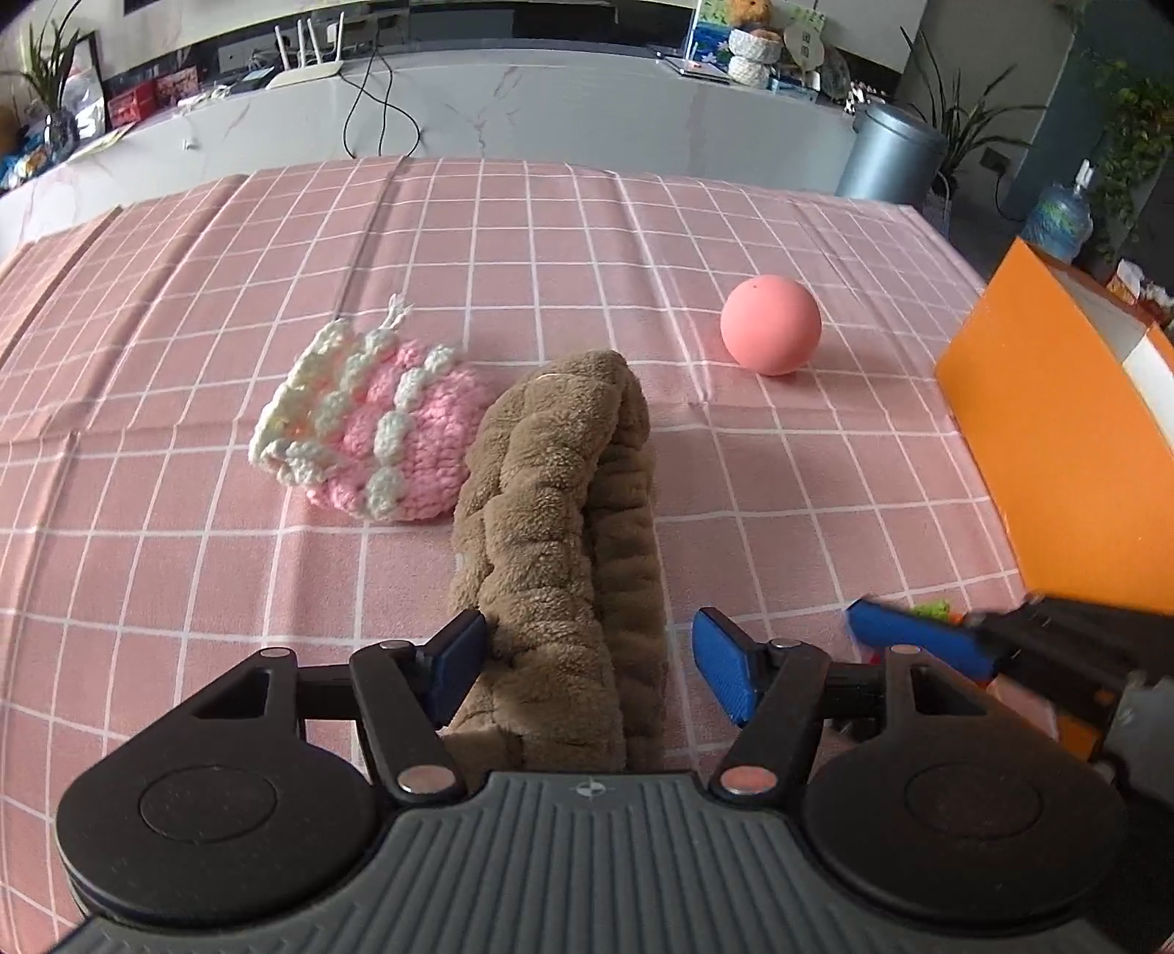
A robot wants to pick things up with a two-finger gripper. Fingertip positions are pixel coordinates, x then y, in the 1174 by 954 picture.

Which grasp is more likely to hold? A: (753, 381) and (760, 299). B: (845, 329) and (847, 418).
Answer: A

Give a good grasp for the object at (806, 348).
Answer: [[693, 346], [825, 332]]

